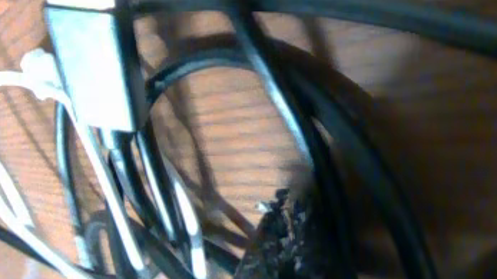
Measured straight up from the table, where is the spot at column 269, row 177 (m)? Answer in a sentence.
Relative to the table, the height of the spot at column 269, row 177 is 0.000 m.

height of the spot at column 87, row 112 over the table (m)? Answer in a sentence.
The spot at column 87, row 112 is 0.017 m above the table.

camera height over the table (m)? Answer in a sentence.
The camera is 0.060 m above the table.

